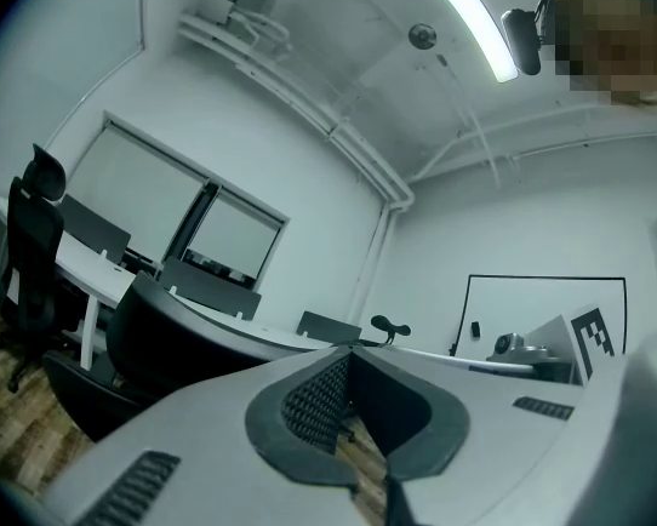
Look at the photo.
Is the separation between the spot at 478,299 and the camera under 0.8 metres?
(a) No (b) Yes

(a) No

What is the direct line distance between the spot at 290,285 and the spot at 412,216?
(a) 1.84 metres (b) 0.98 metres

(a) 1.84 metres

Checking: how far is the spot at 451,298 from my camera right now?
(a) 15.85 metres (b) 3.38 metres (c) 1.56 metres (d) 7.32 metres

(c) 1.56 metres

